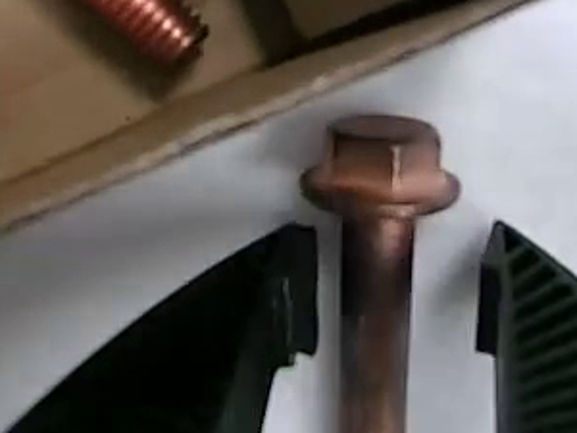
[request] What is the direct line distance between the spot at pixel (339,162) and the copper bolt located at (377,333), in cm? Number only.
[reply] 2.6
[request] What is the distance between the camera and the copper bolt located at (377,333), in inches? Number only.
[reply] 5.0
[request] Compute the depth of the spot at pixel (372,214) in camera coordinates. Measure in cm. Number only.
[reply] 12.1
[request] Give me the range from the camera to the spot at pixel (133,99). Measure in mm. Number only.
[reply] 129
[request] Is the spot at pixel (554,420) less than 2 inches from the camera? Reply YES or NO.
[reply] NO
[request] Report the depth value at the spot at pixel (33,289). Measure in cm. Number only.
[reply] 14.5
